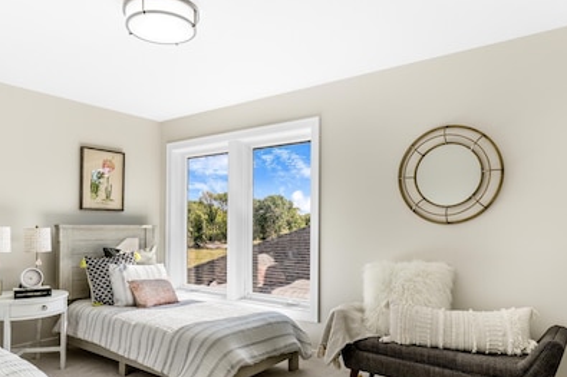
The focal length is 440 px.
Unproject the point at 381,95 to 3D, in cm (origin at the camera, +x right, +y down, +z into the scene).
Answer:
(77, -74, 368)

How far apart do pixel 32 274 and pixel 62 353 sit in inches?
28.3

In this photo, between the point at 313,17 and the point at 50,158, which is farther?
the point at 50,158

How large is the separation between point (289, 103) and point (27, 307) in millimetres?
2824

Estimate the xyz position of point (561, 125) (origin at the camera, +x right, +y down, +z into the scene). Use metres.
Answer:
(1.74, -0.39, 2.95)

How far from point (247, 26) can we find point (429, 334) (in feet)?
7.46

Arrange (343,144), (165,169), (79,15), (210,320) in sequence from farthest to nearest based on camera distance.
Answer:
(165,169)
(343,144)
(210,320)
(79,15)

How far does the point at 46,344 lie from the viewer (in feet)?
12.7

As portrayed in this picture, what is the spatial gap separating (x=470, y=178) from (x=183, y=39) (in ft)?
7.08

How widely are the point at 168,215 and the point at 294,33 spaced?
2818 millimetres

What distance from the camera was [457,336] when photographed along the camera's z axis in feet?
9.06

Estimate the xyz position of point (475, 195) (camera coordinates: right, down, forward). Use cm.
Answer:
(133, 6, 319)

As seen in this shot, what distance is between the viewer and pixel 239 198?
4.60m

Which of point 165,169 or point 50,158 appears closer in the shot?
point 50,158

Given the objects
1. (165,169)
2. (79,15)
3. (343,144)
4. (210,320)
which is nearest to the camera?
(79,15)

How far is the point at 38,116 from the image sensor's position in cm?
405

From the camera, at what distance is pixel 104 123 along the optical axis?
4.62 meters

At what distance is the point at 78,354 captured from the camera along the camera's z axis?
3.88m

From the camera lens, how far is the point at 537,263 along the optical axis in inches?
116

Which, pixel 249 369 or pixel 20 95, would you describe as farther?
pixel 20 95

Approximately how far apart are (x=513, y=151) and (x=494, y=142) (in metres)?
0.13

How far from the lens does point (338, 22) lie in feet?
9.37

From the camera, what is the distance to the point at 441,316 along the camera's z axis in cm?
285
